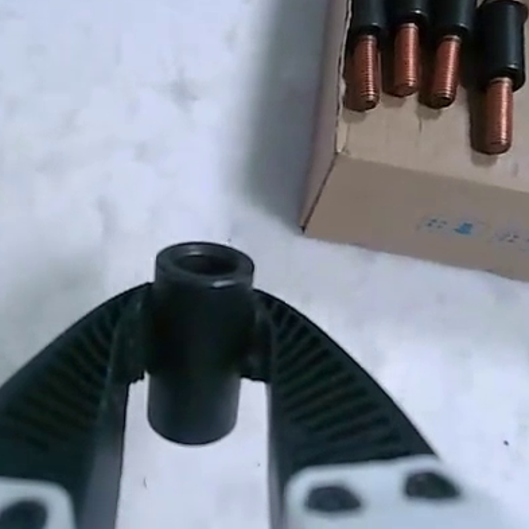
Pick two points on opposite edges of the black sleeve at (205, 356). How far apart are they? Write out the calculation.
Actual span ~ 4.2 cm
Edge pixels: (205, 242), (205, 443)
Apparent span = 443 - 242 = 201 px
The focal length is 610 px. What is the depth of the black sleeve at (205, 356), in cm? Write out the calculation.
Depth = focal length * actual span / apparent span = 610 * 4.2 / 201 = 12.7 cm
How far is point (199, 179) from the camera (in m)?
0.222
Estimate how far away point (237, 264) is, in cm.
12.7
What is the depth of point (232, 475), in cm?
17.5
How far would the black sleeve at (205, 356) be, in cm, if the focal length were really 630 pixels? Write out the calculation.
Depth = focal length * actual span / apparent span = 630 * 4.2 / 201 = 13.2 cm
